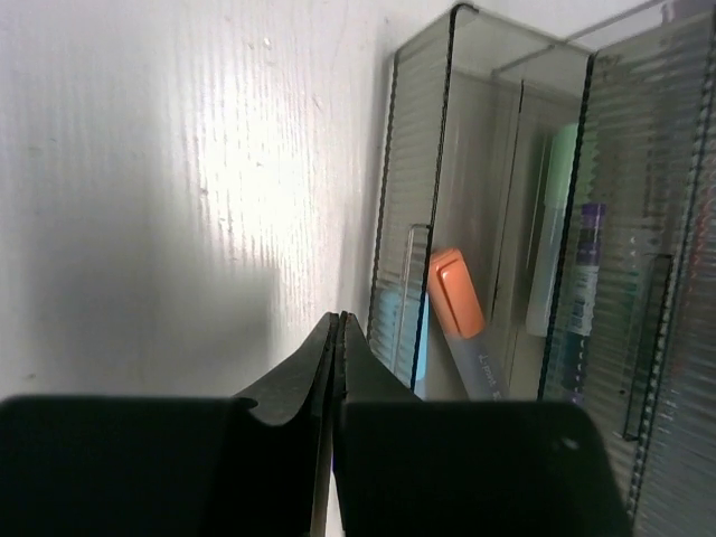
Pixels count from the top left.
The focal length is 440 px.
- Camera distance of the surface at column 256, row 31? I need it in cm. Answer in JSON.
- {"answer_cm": 18.9}
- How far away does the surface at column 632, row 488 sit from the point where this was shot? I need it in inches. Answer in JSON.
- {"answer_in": 6.3}
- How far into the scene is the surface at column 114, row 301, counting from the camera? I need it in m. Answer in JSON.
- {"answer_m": 0.184}
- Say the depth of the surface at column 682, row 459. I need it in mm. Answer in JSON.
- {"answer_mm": 143}
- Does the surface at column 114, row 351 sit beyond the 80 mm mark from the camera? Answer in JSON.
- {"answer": true}
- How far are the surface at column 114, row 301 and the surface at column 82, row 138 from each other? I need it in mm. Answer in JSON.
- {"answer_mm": 67}
